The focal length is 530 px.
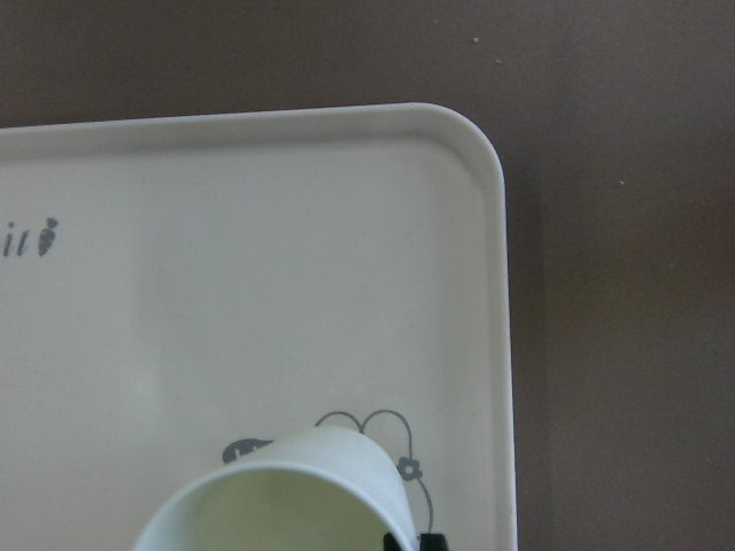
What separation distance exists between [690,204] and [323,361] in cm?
15.9

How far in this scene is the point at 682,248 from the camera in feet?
0.69

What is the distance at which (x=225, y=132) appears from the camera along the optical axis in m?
0.22

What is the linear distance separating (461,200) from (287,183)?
7.2cm

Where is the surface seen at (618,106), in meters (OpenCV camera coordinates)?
(0.100, -0.067, 0.212)

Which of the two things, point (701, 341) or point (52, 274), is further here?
point (52, 274)

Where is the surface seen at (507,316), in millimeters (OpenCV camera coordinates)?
(54, 16, 206)

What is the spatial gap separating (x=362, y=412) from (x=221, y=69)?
0.517 feet

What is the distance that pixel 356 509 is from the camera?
0.20 m

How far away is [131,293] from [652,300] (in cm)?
21.5

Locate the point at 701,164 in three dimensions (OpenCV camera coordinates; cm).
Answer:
(13.1, -4.3, 20.9)

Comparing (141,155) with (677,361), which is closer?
(677,361)

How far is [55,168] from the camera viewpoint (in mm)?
233

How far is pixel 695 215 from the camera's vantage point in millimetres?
208

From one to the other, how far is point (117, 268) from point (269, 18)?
0.12 m

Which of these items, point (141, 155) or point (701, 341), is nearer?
point (701, 341)

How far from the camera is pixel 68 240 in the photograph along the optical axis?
0.760ft

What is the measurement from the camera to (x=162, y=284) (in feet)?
0.74

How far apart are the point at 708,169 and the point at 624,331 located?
72mm

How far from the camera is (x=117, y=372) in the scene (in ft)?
0.75

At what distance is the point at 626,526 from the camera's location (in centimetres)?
20.9
